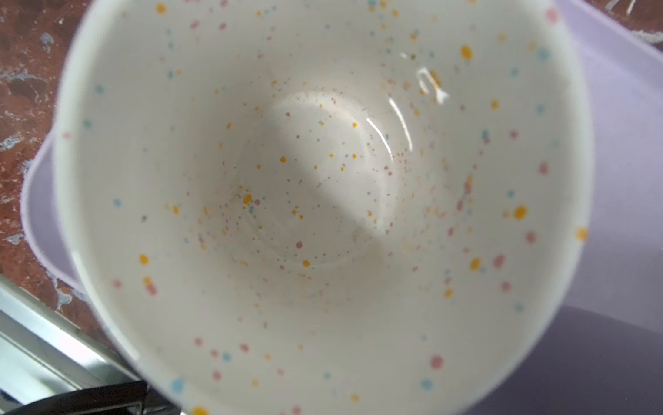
**Question:** How much distance separates the camera from the spot at pixel [106, 403], in millimeters? Roughly is fine.
**Answer:** 118 millimetres.

**Question:** What's the z-distance of the spot at pixel [367, 144] from the camera, in millimeters? Roughly is fine.
**Answer:** 128 millimetres.

**Question:** Tell me if the spot at pixel [65, 382] is beyond 300 millimetres from the camera. (yes/no)
**Answer:** No.

**Question:** depth of the spot at pixel [7, 215]
Report lengths in millimeters. Roughly is fine.
**Answer:** 134 millimetres.

**Question:** What's the depth of the spot at pixel [47, 72] in this frame, in millimeters? Roughly is fine.
**Answer:** 132 millimetres.

**Question:** From this vantage point, how far off is the spot at pixel [321, 161], in millimeters? Roughly is fine.
**Answer:** 130 millimetres.

**Question:** Compute the norm of the vector from the spot at pixel [340, 186] to the spot at pixel [47, 72]. Report lengths in millimeters. Roughly is fine.
**Answer:** 154 millimetres.

